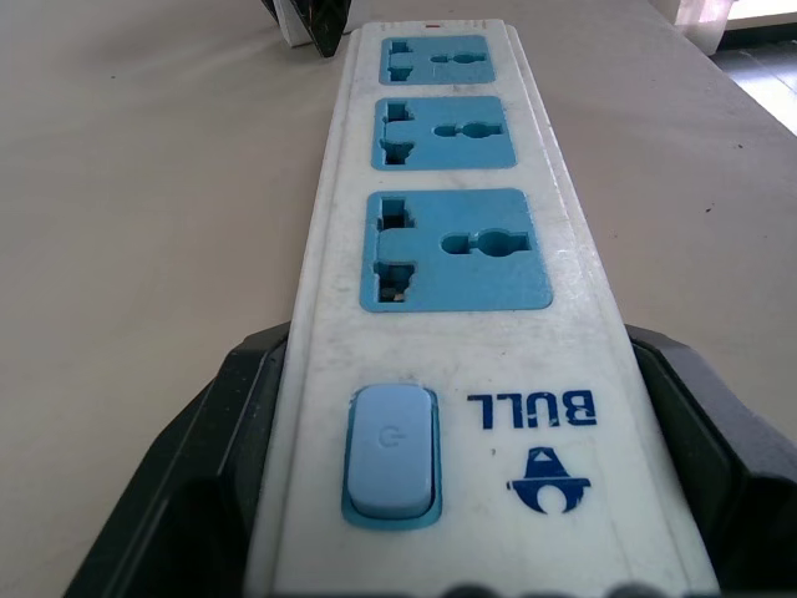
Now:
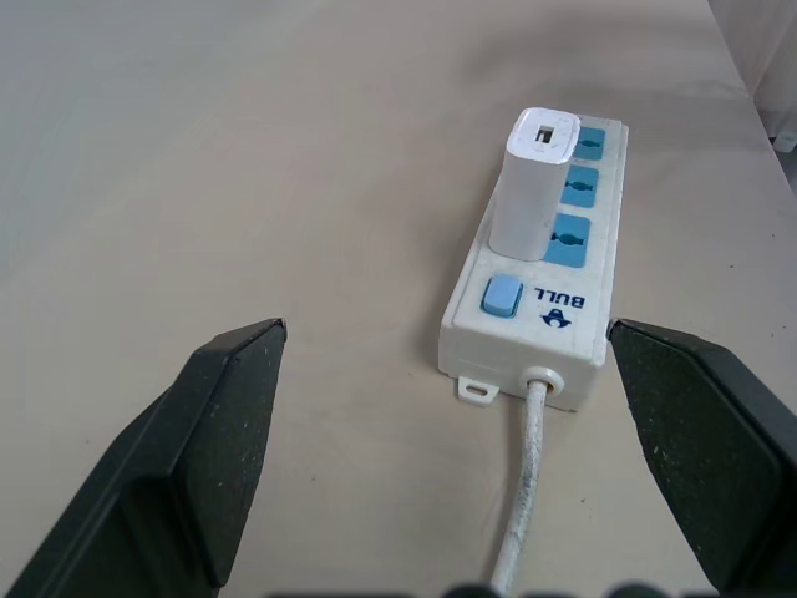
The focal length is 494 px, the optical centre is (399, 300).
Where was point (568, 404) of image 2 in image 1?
out of view
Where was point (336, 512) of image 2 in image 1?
out of view
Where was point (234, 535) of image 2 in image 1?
on the gripper
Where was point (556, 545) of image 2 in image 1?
out of view
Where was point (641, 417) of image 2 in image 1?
on the gripper
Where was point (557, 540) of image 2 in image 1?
out of view
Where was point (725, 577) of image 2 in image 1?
on the gripper
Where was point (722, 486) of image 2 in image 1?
on the gripper
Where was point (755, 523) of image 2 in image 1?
on the gripper
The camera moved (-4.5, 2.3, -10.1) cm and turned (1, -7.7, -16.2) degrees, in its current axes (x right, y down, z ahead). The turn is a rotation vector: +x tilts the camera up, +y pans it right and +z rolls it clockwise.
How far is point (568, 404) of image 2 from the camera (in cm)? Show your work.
In image 1: out of view, so can't triangulate
Estimated depth ≈ 17.8 cm
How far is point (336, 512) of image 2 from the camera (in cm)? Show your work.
In image 1: out of view, so can't triangulate
Estimated depth ≈ 15.8 cm
